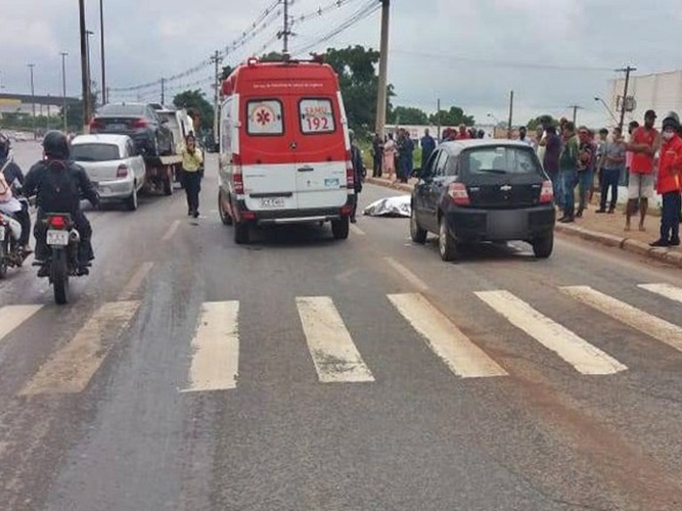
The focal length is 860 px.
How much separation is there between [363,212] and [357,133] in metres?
55.9

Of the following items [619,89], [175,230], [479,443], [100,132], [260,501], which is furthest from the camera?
[619,89]

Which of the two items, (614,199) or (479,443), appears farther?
(614,199)

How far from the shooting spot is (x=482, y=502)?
4364 mm

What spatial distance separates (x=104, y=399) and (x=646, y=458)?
142 inches

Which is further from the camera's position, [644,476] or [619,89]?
[619,89]

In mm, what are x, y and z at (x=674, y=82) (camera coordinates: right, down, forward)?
(19577, -10184, 50914)

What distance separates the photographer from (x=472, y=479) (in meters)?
4.64

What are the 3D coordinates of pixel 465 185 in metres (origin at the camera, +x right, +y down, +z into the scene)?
(1.77, -1.00, 12.25)

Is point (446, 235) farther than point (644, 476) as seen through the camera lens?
Yes

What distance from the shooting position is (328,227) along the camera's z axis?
56.3ft

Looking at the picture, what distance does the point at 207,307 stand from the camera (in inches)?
369

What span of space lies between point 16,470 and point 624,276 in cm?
861

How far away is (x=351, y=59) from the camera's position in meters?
76.2

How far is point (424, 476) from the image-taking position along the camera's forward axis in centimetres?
468

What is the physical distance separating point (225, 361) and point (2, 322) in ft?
9.94

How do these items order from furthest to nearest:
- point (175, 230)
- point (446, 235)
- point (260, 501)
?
point (175, 230), point (446, 235), point (260, 501)

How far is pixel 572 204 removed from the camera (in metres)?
17.0

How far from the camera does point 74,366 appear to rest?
6.97 meters

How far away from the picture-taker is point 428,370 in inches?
267

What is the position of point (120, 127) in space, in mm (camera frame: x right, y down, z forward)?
(-6911, -4015, 26729)

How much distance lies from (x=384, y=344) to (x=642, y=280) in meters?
4.84

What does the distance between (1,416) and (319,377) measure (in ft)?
7.51
